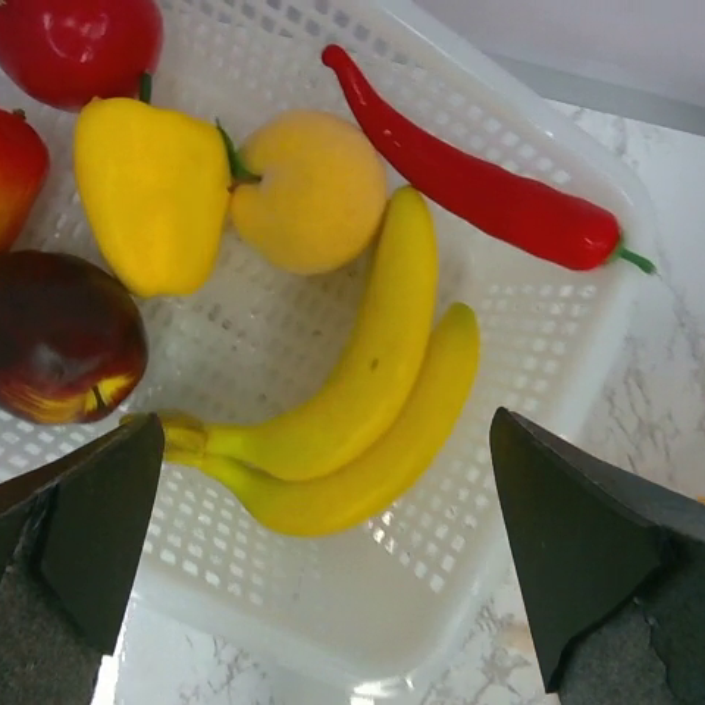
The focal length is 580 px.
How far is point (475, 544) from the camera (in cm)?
25.3
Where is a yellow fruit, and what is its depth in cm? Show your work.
Position in the image: (313, 212)
Endpoints: (295, 272), (324, 113)
Apparent span = √((324 - 295)² + (272 - 113)²) = 162 px
True span ≈ 7.5 cm
Distance from the camera = focal length × true span / apparent span = 580 × 7.5 / 162 = 26.9 cm
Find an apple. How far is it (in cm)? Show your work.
Position in the image: (52, 331)
Endpoints: (52, 253), (52, 423)
Apparent span = 423 - 253 = 170 px
True span ≈ 7.6 cm
Distance from the camera = focal length × true span / apparent span = 580 × 7.6 / 170 = 25.9 cm
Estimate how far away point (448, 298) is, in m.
0.356
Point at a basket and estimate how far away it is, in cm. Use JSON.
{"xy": [362, 610], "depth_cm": 26.1}
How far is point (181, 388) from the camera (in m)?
0.321
